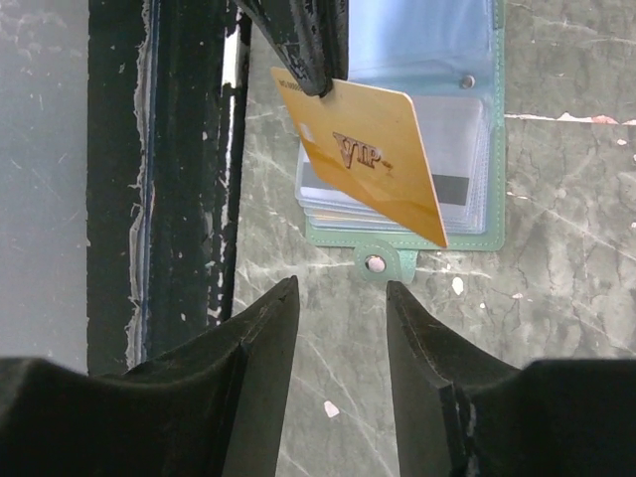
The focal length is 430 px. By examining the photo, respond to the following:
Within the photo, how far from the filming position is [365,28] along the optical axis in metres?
0.21

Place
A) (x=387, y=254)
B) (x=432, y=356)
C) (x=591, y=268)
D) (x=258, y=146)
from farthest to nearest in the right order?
1. (x=258, y=146)
2. (x=387, y=254)
3. (x=591, y=268)
4. (x=432, y=356)

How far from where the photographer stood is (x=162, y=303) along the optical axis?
300 mm

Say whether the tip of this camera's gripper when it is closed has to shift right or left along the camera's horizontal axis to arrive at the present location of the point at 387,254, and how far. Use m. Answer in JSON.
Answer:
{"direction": "right", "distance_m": 0.029}

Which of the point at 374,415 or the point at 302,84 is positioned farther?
the point at 374,415

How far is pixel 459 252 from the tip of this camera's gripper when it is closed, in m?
0.09

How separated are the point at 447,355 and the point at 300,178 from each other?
6.40 inches

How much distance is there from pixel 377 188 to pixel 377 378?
13.2 cm

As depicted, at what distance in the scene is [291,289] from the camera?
13.6 cm

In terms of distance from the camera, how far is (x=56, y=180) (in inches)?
12.92

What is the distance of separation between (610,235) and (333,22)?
0.15 meters

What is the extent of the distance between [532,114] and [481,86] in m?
0.03

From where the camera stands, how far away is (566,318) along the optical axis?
0.19m

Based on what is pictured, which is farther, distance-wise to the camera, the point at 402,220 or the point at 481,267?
the point at 481,267

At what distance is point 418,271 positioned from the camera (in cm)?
22.0

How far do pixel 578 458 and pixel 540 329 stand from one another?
19.3 centimetres

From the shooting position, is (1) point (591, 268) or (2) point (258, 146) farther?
(2) point (258, 146)

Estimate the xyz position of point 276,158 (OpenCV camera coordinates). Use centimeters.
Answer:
(-2.3, -4.6, 25.0)

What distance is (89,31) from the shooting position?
0.30 metres

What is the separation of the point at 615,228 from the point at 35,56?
38.4cm

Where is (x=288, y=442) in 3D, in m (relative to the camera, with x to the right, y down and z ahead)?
(-0.018, 0.126, 0.269)

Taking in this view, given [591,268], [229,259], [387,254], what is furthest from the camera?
[229,259]

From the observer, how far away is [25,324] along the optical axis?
1.196 feet

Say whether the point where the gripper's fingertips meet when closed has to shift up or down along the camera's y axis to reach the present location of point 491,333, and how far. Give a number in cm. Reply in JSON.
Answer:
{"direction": "down", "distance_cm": 2.9}

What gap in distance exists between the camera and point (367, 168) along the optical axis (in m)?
0.14

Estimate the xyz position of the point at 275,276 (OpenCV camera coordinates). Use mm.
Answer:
(-25, 23, 259)

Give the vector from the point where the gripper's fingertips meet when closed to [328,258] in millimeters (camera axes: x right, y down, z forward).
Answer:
(-2, -7, 94)
